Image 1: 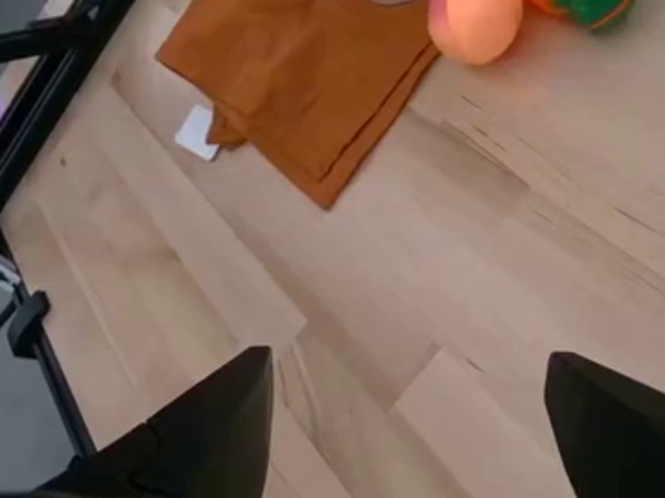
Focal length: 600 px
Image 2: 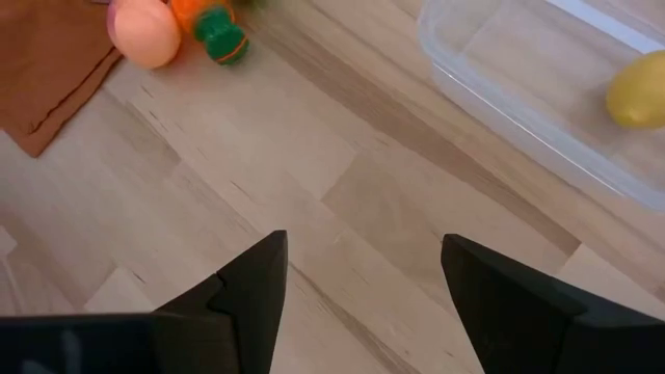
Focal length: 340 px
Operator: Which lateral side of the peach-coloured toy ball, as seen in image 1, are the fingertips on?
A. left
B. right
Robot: A
